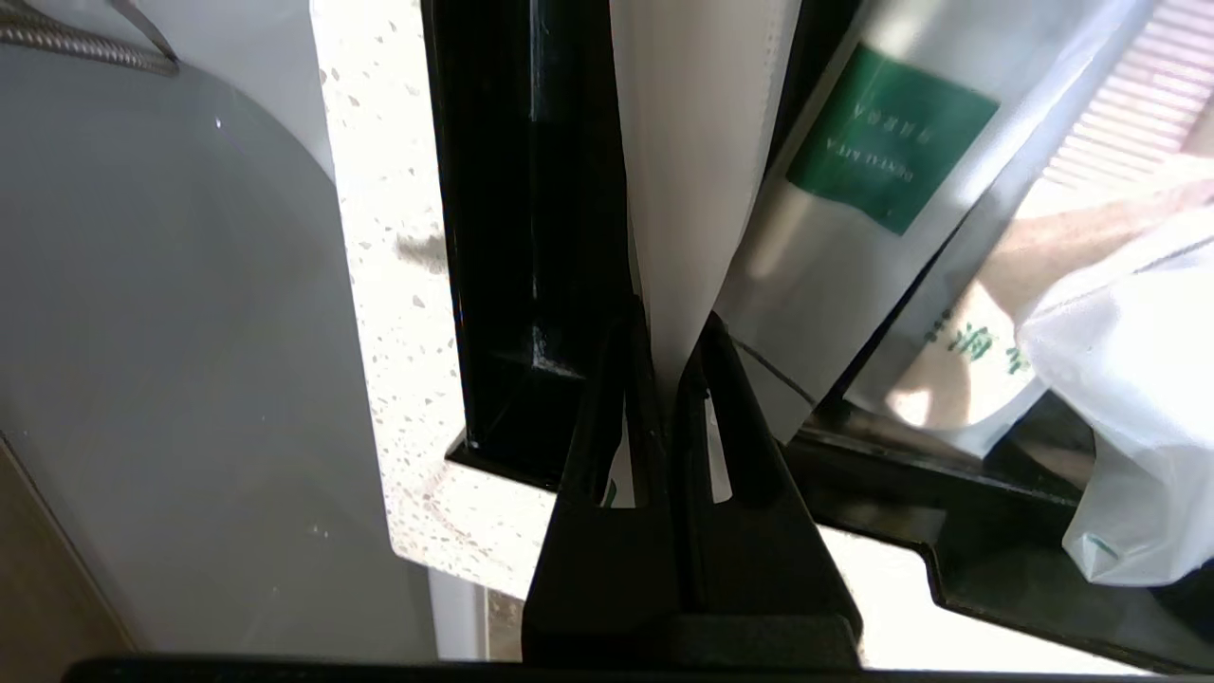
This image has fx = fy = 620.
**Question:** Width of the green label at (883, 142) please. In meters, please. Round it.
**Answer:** Around 0.03 meters, I'd say.

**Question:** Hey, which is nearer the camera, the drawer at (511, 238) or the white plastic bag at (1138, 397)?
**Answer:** It looks like the white plastic bag is nearer.

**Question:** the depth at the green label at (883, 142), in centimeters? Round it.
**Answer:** Roughly 12 centimeters.

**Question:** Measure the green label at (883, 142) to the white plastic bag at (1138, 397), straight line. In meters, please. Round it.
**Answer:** About 0.07 meters.

